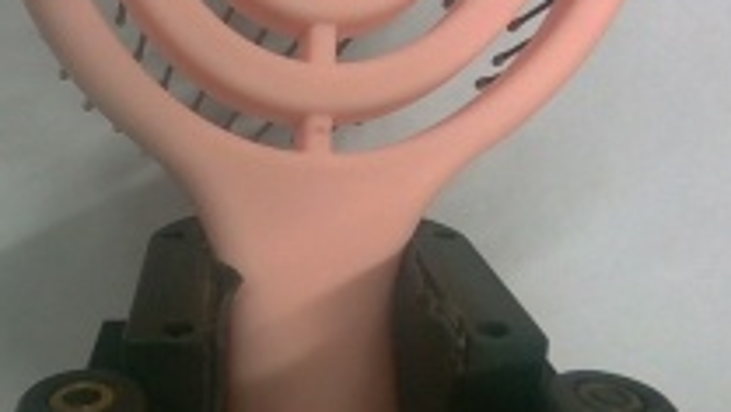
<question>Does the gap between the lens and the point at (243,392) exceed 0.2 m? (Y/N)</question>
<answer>N</answer>
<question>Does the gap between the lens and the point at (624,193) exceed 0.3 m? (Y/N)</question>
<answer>N</answer>
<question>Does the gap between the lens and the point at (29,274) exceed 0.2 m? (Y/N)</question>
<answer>N</answer>
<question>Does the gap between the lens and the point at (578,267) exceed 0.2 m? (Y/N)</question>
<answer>N</answer>
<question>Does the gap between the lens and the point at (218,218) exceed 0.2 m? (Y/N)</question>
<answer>N</answer>
